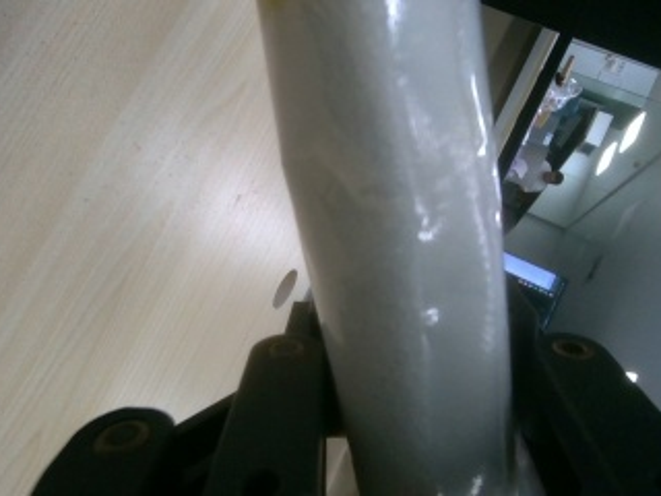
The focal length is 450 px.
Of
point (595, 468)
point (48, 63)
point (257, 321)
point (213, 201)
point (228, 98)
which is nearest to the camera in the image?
point (595, 468)

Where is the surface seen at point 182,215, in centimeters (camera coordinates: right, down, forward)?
(-9.3, -2.0, 29.1)

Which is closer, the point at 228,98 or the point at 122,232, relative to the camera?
the point at 122,232

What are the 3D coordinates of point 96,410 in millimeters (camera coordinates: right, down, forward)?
(-152, 105, 301)

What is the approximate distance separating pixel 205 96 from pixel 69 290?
0.415 feet

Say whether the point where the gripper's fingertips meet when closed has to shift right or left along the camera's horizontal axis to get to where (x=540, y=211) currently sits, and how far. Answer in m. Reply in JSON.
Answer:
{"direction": "right", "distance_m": 1.558}

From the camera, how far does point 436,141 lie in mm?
61

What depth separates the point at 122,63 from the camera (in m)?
0.20

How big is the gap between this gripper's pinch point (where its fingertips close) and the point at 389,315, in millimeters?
48

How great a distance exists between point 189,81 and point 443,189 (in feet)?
0.71

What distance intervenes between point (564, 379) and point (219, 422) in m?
0.05

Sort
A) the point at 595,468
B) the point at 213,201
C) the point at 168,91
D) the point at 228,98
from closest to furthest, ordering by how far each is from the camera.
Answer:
the point at 595,468 → the point at 168,91 → the point at 228,98 → the point at 213,201

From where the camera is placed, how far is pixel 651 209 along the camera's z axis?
3.04m

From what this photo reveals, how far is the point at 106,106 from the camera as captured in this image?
0.20 meters

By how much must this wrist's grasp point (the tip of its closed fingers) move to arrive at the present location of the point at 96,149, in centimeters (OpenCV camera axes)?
(-12.2, -5.1, 9.9)

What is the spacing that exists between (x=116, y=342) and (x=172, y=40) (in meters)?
0.18

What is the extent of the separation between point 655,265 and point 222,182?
3.57 m

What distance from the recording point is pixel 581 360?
6.7cm

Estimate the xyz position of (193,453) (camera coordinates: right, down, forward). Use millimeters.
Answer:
(-20, 31, 68)

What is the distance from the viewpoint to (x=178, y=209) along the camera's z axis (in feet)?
0.94

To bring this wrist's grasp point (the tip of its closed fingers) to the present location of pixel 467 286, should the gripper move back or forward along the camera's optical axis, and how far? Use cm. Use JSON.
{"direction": "back", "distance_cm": 4.7}

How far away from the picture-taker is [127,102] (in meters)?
0.21

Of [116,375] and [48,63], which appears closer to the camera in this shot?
[48,63]

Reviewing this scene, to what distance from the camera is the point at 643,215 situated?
3.06 meters

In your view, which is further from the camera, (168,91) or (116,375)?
(116,375)

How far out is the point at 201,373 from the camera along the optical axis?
425 millimetres
